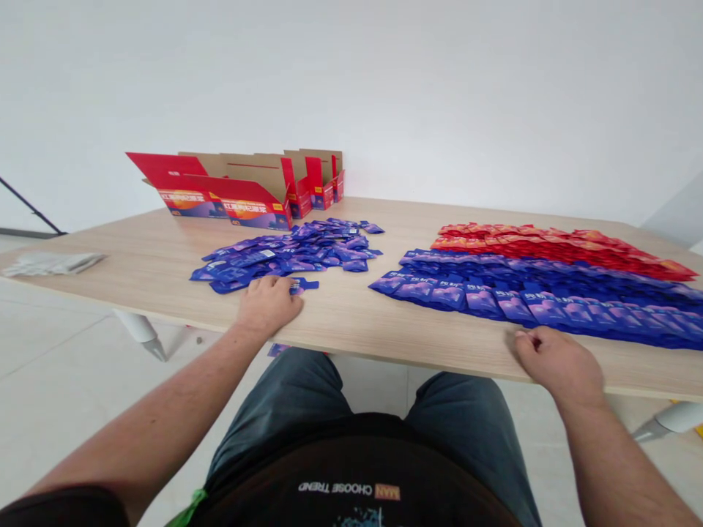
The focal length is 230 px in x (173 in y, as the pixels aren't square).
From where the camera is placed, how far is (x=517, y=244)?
0.594 meters

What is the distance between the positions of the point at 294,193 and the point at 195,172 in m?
0.299

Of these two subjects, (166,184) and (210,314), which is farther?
(166,184)

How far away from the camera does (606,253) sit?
1.793 ft

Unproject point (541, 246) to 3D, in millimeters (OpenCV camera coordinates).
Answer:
(518, -63, 579)

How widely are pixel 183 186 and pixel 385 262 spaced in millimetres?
745

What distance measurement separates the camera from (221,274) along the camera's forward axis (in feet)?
1.721

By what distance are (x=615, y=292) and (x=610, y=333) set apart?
0.177m

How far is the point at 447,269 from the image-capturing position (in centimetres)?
55.8

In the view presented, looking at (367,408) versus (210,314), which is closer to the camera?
(210,314)

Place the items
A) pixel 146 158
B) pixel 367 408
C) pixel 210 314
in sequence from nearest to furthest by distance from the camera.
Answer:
pixel 210 314 → pixel 146 158 → pixel 367 408

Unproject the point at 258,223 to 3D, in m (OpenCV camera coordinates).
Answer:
(-0.313, -0.181, 0.807)

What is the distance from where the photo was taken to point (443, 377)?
56.4cm

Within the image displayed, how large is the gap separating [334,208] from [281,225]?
0.475 metres

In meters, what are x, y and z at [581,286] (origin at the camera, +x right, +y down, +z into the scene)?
(0.521, 0.070, 0.474)

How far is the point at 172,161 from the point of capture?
749mm

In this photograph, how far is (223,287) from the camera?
0.500 m

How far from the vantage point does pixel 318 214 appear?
3.627 ft

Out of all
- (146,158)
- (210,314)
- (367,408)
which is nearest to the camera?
(210,314)

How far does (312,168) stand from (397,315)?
2.632 ft

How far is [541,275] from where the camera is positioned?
1.614 feet

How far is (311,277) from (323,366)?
300 millimetres
